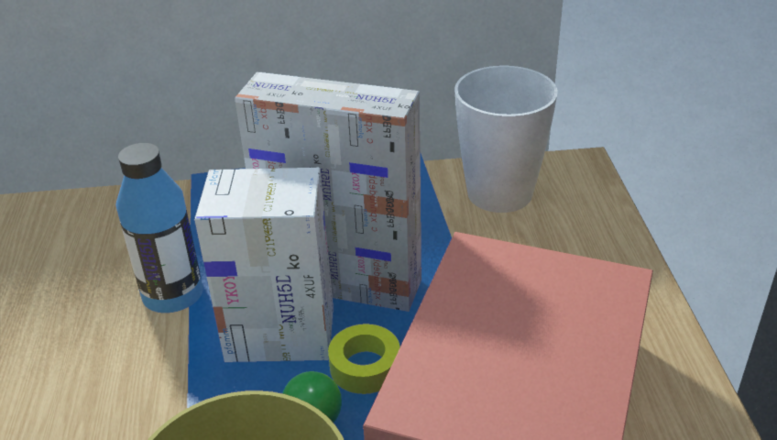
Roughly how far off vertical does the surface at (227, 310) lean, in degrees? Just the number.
0
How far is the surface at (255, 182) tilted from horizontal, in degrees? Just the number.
0
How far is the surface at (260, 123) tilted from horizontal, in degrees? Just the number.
90
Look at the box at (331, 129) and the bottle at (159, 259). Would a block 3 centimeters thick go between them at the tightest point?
Yes
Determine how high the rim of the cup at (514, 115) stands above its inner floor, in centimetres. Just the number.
11
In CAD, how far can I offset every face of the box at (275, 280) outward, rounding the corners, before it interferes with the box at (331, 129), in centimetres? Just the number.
1
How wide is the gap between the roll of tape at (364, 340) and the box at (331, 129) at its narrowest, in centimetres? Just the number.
4
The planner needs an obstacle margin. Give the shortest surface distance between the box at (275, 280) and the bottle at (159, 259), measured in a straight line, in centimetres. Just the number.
4
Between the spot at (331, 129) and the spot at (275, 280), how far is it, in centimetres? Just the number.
12
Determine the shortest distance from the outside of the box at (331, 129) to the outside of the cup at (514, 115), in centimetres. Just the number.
10
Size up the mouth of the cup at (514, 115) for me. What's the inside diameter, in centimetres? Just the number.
9
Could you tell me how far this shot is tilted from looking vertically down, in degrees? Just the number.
52
